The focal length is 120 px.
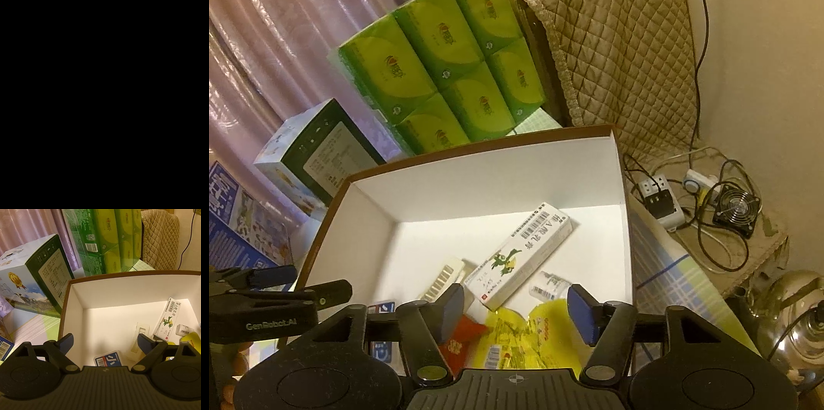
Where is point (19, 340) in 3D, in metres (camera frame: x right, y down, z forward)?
(-0.275, 0.104, 0.306)

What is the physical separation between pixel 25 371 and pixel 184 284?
1.129 ft

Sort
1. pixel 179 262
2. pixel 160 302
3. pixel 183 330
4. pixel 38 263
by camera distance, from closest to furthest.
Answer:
pixel 38 263
pixel 183 330
pixel 160 302
pixel 179 262

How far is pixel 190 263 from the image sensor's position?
58.1cm

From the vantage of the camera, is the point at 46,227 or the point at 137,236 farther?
the point at 46,227

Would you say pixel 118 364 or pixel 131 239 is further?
pixel 131 239

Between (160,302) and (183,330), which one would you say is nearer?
(183,330)

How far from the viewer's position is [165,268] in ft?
2.15

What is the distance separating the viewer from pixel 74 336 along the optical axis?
0.23 m

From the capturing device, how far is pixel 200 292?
0.742 feet

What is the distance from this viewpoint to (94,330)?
0.966ft

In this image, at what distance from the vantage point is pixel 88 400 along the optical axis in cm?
3.8

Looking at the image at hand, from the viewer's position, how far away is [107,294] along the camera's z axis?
0.28m

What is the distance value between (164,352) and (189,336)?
0.21 meters

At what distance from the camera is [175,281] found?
0.770ft

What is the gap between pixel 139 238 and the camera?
357 millimetres

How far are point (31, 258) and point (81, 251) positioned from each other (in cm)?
14.3

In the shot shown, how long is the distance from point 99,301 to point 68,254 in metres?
1.05

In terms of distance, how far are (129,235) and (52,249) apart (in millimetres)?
229

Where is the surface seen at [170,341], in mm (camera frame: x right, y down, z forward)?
(170, 80, 238)

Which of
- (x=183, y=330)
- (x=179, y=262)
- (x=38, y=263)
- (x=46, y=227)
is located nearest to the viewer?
(x=38, y=263)

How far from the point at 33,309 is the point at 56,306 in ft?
0.36

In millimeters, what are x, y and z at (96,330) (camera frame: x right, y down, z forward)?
(-10, 53, 294)
